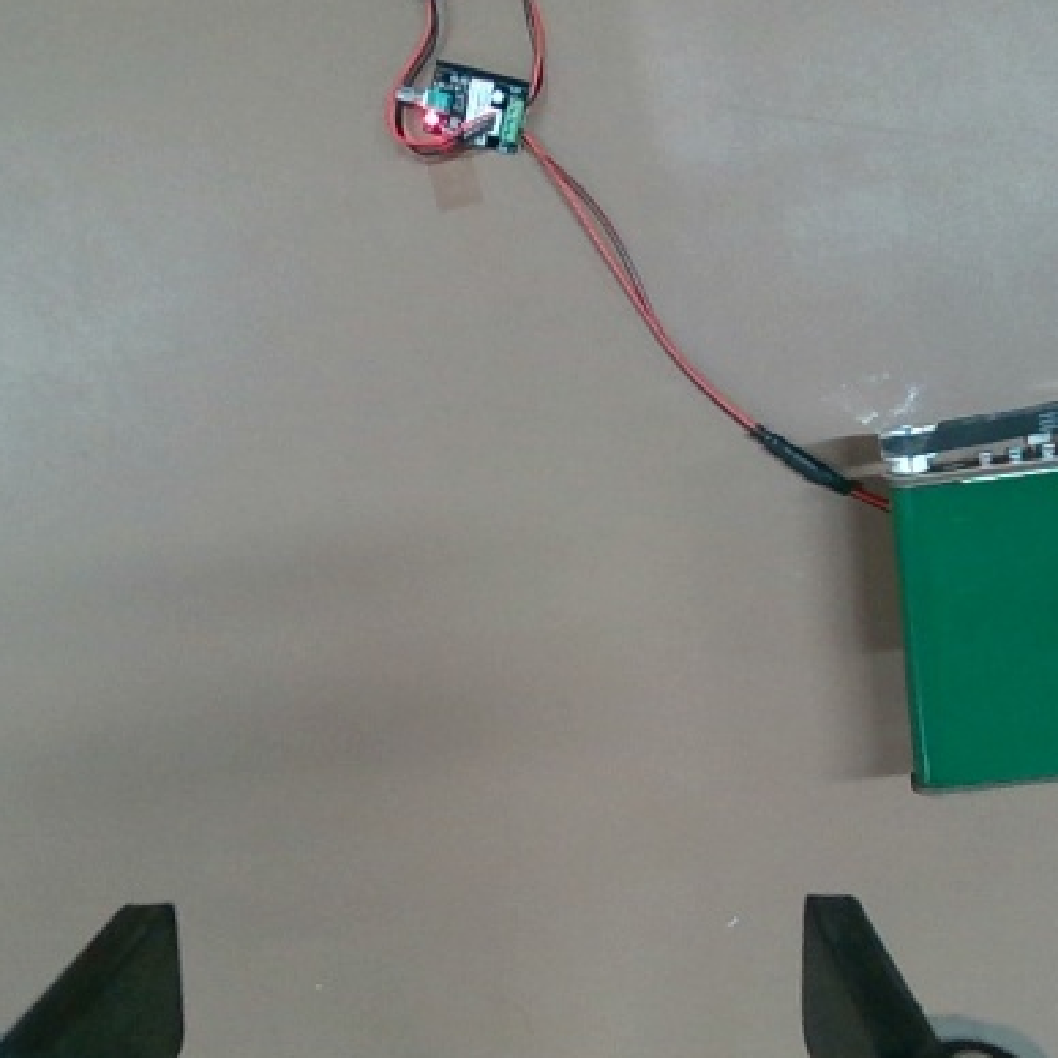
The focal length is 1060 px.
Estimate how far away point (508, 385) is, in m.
0.559
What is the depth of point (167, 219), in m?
0.555
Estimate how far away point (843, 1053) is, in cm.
12.8
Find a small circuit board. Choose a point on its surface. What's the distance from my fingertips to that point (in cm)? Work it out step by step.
Where the fingertips would meet: at (498, 924), depth ≈ 16.4 cm
Small circuit board: at (475, 104), depth ≈ 52.4 cm
Ahead = object depth - fingertip depth = 52.4 - 16.4 = 36.0 cm
Right of the fingertips ≈ -3.4 cm
Down from the fingertips ≈ -27.1 cm
Distance = √(ahead² + right² + down²) = √(36.0² + (-3.4)² + (-27.1)²) = 45.2 cm
